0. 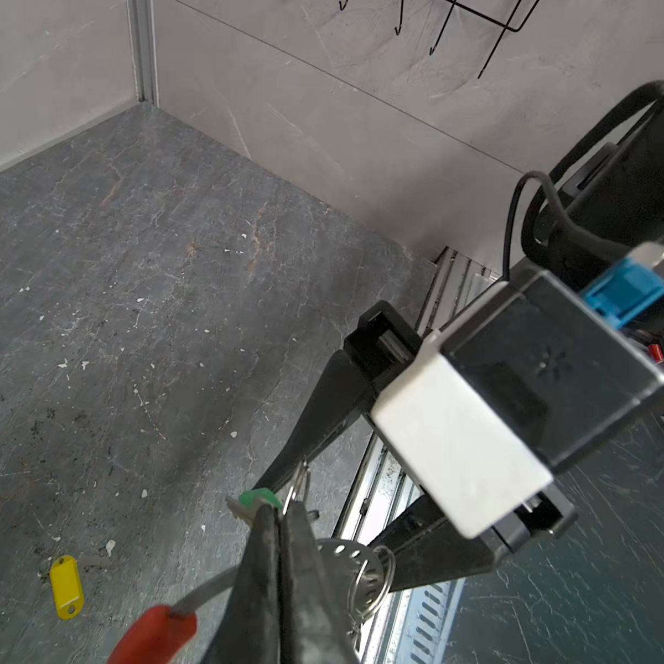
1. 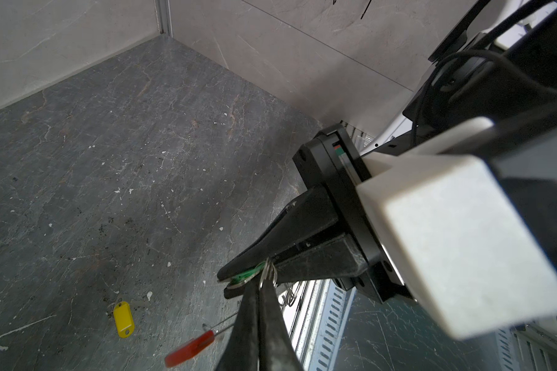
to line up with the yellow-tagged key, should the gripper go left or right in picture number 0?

Left.

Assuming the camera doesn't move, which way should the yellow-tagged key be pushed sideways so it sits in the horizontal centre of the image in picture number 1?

Right.

